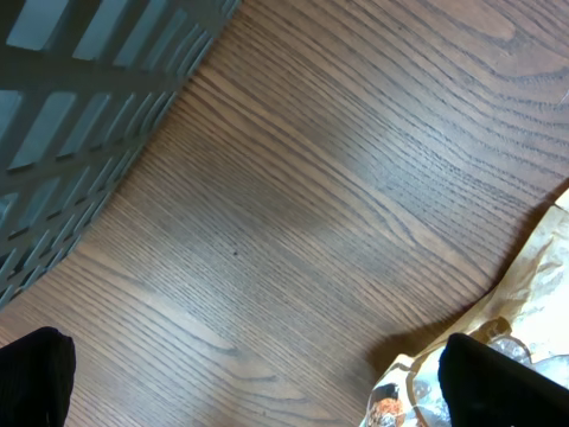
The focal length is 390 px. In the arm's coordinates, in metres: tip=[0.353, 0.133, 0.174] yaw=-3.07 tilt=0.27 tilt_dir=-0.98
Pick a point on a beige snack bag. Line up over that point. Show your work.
Beige snack bag: pixel (550, 318)
Where the gripper would land: (286, 206)
Gap right in the picture ≈ 0.164 m
Gap up in the picture ≈ -0.056 m
Picture right, in the arm's axes = (cos(yaw), sin(yaw)) = (cos(-3.07), sin(-3.07)) = (-0.997, -0.072)
Picture up, in the arm's axes = (-sin(yaw), cos(yaw)) = (0.072, -0.997)
Move = gap right * picture right + gap up * picture up = 0.164 * (-0.997, -0.072) + (-0.056) * (0.072, -0.997) = (-0.168, 0.044) m
Goal = tip + move = (0.353, 0.133) + (-0.168, 0.044) = (0.185, 0.177) m
Distance to move = sqrt((-0.168)^2 + 0.044^2) = 0.174 m
Already lined up (within 0.02 m)? 0.174 >= 0.02, so no
